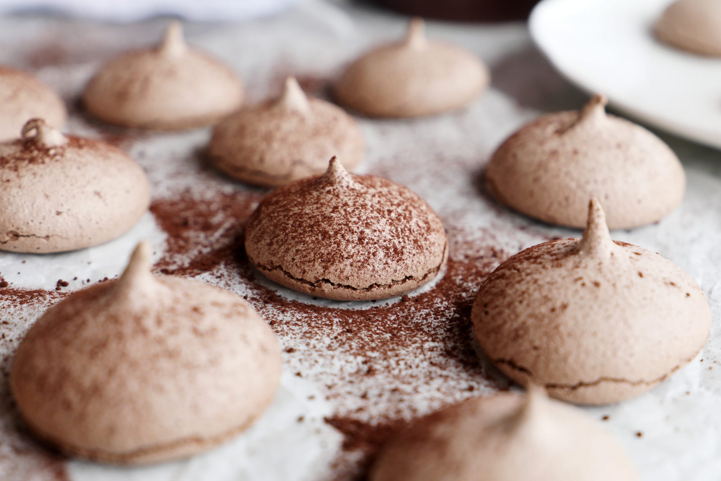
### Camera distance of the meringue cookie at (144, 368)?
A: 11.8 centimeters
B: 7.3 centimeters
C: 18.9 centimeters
C

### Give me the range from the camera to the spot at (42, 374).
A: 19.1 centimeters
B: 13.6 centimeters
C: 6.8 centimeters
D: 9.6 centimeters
A

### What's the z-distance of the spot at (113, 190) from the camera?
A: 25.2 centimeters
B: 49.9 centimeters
A

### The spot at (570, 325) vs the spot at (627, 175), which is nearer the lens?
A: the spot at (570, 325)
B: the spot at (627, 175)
A

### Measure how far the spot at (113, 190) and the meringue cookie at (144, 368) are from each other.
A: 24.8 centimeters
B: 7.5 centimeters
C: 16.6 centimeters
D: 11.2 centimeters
B

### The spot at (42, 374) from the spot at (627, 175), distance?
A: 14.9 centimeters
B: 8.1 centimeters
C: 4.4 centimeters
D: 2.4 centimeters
A

